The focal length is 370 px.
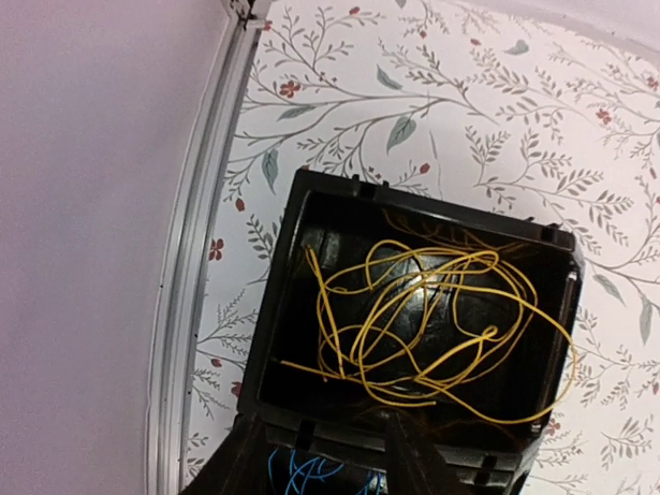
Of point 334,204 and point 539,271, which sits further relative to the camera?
point 539,271

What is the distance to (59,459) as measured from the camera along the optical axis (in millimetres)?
170

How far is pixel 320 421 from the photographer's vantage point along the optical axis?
6.06 inches

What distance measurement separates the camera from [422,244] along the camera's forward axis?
0.712 feet

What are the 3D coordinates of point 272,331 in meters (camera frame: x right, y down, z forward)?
(-0.026, 0.038, 0.161)

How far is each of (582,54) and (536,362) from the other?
264 mm

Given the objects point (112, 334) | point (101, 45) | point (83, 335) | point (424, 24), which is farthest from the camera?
point (424, 24)

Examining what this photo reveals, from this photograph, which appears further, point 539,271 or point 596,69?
point 596,69

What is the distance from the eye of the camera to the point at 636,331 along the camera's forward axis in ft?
0.691

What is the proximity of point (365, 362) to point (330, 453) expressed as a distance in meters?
0.078

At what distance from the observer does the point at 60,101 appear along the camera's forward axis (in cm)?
15.6

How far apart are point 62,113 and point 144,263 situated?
14.3 cm

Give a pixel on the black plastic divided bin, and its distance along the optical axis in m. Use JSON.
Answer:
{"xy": [291, 242], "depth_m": 0.165}

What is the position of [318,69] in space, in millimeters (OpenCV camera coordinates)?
(-9, -138, 261)

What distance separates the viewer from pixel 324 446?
0.501 ft

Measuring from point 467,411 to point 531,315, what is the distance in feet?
0.241

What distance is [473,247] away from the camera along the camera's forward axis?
0.195 m

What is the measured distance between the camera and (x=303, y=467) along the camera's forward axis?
8.23 inches
